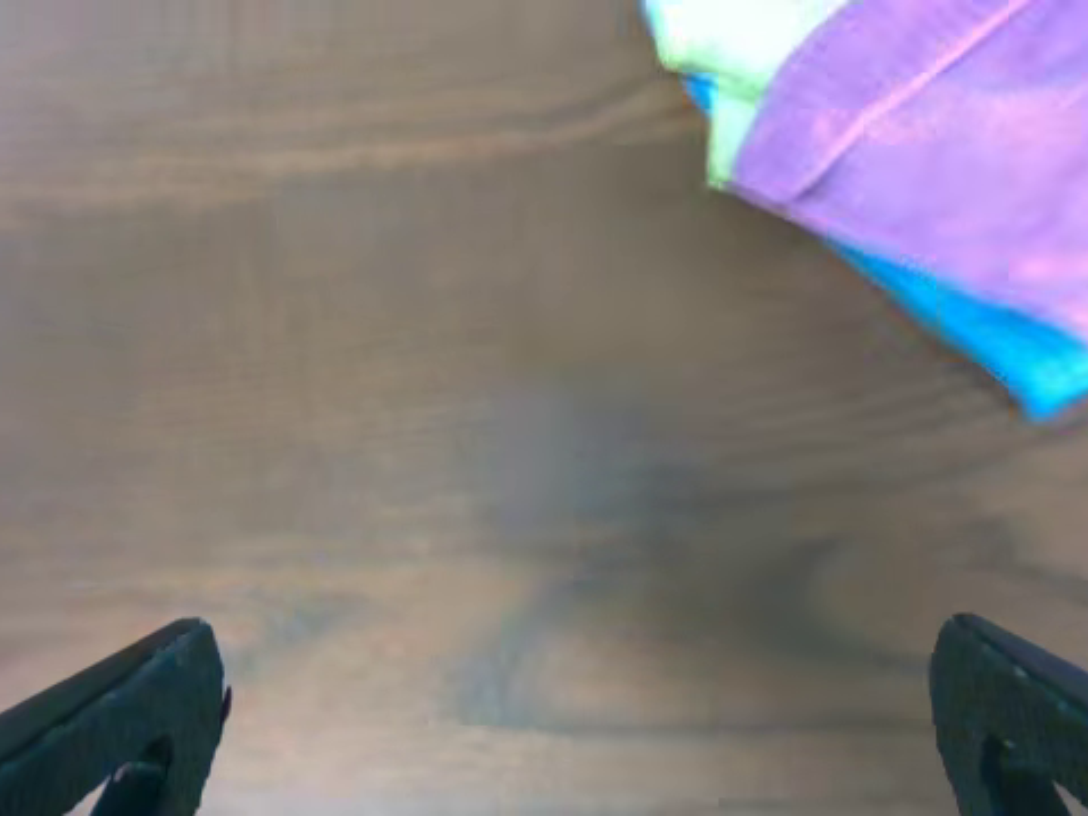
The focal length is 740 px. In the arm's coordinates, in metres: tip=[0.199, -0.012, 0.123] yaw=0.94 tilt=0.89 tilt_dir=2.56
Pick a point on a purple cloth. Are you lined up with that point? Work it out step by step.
Purple cloth: pixel (1039, 146)
Going straight down, the gripper lands at: (592, 726)
Gap right in the image ~ 0.152 m
Gap up in the image ~ 0.175 m
Image right, in the arm's axes = (cos(yaw), sin(yaw)) = (cos(0.94), sin(0.94)) = (0.590, 0.808)
Image up, in the arm's axes = (-sin(yaw), cos(yaw)) = (-0.808, 0.590)
Move = gap right * image right + gap up * image up = 0.152 * (0.590, 0.808) + 0.175 * (-0.808, 0.590) = (-0.052, 0.226) m
New position = tip + move = (0.199, -0.012) + (-0.052, 0.226) = (0.147, 0.214) m
Distance to move = sqrt((-0.052)**2 + 0.226**2) = 0.232 m
Lined up (within 0.02 m)? 0.232 >= 0.02, so no
